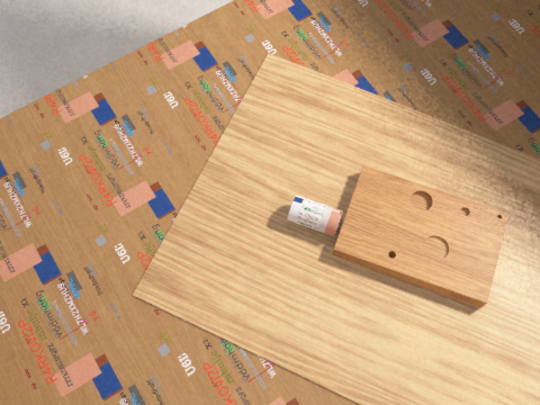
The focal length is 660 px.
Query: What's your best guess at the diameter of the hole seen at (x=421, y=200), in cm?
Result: 3
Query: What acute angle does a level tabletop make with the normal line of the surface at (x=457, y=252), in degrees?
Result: 90
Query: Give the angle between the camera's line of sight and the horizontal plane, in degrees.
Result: 67
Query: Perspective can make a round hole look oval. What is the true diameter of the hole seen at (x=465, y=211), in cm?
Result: 1
